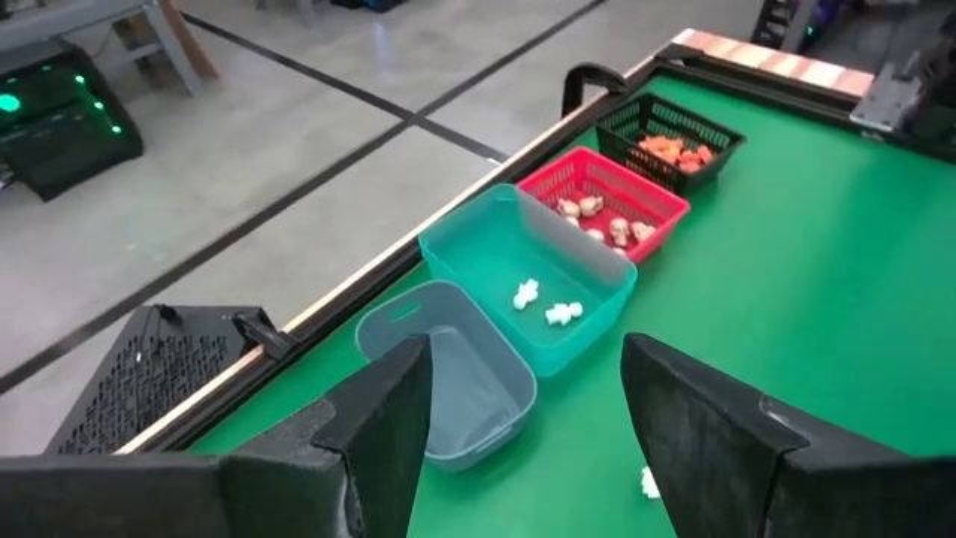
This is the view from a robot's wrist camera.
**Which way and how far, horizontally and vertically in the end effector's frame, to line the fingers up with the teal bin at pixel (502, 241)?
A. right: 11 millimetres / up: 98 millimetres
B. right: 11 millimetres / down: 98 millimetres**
B

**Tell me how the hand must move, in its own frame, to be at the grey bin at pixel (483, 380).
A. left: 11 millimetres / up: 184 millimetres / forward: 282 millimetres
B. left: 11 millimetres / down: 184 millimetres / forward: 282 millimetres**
B

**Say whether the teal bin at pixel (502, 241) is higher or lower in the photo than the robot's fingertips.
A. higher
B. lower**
A

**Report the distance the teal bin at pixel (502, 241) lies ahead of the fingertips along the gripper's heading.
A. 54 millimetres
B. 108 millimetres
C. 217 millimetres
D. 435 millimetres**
D

